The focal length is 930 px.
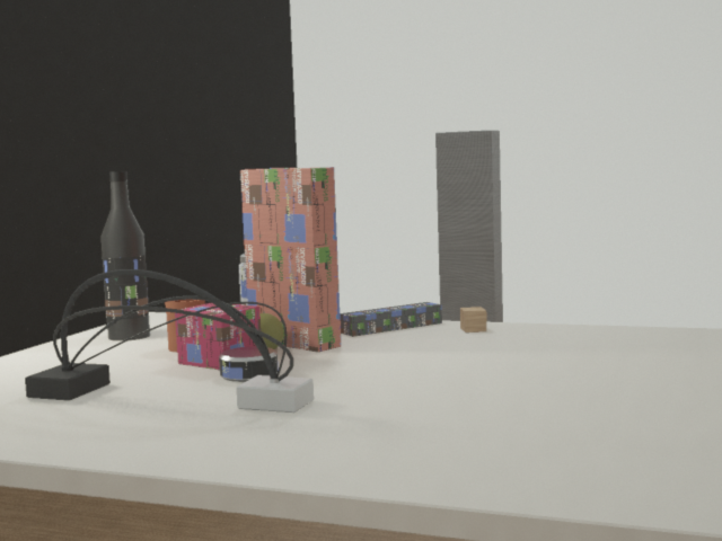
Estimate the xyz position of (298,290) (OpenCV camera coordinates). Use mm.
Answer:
(-102, 32, 1516)

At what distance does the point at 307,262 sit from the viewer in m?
1.493

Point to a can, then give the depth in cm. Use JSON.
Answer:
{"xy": [244, 363], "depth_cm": 131.3}

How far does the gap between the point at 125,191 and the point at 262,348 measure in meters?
0.609

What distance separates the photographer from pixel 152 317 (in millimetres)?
1900

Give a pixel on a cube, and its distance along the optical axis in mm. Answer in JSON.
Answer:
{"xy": [473, 319], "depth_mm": 1617}

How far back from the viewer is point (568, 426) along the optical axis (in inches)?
41.64

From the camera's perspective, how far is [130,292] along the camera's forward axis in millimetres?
1647

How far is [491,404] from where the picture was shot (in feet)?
3.811

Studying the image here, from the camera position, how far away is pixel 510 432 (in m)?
1.043

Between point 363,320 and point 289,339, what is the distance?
5.98 inches

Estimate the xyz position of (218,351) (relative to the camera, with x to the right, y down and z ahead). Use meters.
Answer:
(-0.215, 0.121, 1.394)

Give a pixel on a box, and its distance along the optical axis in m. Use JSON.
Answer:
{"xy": [293, 251], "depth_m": 1.513}

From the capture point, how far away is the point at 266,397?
115.9 centimetres

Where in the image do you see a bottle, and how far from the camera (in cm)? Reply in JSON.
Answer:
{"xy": [124, 256], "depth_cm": 163.7}

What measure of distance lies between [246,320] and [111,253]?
0.544m

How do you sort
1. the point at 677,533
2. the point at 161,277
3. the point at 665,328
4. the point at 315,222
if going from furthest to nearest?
the point at 665,328
the point at 315,222
the point at 161,277
the point at 677,533

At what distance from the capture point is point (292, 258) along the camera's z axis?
4.975 feet

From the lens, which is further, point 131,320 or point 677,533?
point 131,320

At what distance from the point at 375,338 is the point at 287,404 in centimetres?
46.4

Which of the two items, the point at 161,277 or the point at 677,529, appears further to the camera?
the point at 161,277
